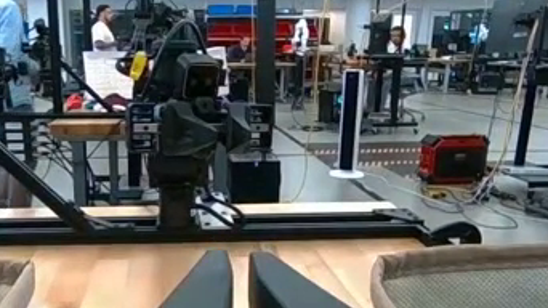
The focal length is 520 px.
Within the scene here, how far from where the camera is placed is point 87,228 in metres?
0.739

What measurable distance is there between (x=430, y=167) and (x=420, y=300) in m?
4.205

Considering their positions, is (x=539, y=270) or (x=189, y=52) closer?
(x=539, y=270)

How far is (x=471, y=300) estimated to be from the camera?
221mm

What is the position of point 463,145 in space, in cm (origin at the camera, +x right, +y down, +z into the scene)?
(142.5, -5.6, 428.6)

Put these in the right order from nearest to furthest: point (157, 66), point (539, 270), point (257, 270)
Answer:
point (257, 270)
point (539, 270)
point (157, 66)

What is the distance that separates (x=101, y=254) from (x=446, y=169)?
390.1 centimetres

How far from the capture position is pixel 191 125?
0.575 m

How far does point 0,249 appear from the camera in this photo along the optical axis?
2.296 ft

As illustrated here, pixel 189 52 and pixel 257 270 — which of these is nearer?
pixel 257 270

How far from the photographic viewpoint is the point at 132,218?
812 millimetres

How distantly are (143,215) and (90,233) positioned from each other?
0.112 m

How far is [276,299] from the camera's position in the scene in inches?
3.26

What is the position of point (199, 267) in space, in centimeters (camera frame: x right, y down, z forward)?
(-1.3, 2.0, 9.2)

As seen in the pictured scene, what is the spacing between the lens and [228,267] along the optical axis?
94 millimetres

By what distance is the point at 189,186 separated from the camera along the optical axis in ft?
2.491

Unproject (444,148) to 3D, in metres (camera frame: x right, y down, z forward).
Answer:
(1.279, -0.032, 4.265)

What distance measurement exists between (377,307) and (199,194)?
60.8 centimetres

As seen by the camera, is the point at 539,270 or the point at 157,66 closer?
the point at 539,270

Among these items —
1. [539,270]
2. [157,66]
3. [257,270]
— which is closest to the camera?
[257,270]

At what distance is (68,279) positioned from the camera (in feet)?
1.989

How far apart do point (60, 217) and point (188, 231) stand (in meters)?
0.194
